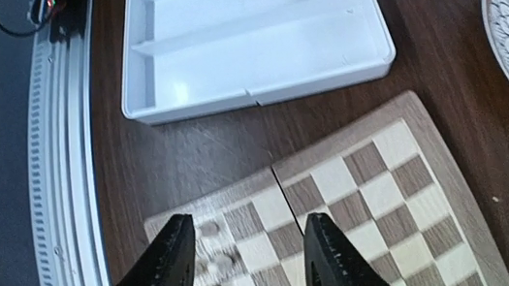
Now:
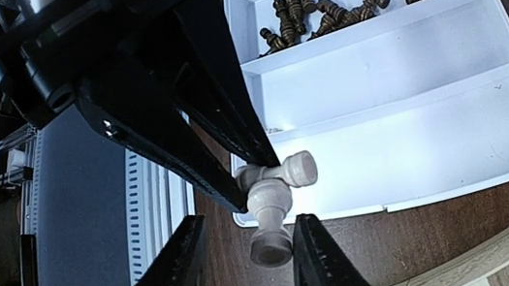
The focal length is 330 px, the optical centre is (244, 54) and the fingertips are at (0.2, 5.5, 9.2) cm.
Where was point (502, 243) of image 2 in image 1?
[354, 129]
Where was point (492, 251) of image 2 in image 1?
[345, 135]
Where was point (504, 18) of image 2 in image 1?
out of view
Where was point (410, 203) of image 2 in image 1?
[272, 89]
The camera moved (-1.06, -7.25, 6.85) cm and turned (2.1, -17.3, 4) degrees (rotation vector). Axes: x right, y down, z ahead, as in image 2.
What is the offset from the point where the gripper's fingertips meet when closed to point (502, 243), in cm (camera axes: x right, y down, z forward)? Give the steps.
Match in image 1: (354, 129)
Lens distortion: too large to triangulate
Estimated depth ≈ 15.7 cm
Right of the camera ≈ 18.4 cm
Down from the camera ≈ 13.5 cm
Offset = (right, down, depth) − fingertips = (18.4, 13.5, 15.7) − (0.2, 5.5, 9.2) = (18.2, 8.0, 6.5) cm
If I closed now, would that point be between the fingertips? no
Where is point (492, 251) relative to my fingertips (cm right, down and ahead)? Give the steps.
Match in image 1: (345, 135)
Lens distortion: too large to triangulate
Estimated depth ≈ 15.9 cm
Right of the camera ≈ 17.7 cm
Down from the camera ≈ 14.1 cm
Offset = (right, down, depth) − fingertips = (17.7, 14.1, 15.9) − (0.2, 5.5, 9.2) = (17.5, 8.6, 6.7) cm
If I closed now, would that point be between the fingertips? no
